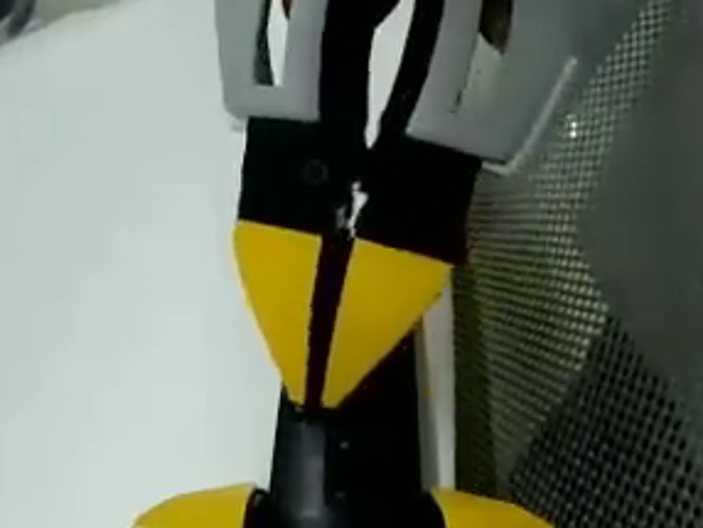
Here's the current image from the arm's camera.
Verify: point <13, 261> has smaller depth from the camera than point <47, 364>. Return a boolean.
false
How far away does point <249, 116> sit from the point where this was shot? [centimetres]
approx. 11.6 cm
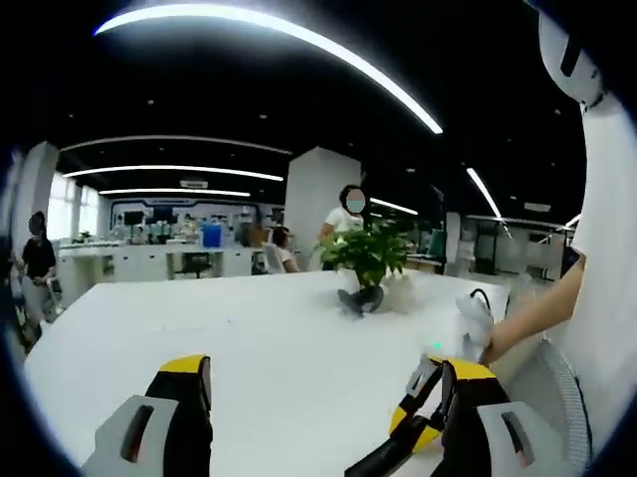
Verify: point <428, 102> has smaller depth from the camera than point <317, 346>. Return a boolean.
false
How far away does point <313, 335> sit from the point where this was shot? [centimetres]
approx. 52.8 cm
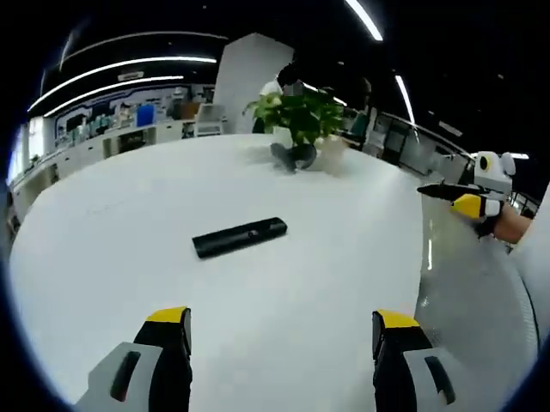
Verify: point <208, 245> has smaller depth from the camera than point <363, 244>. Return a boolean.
true
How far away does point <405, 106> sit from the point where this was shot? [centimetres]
approx. 291.5 cm
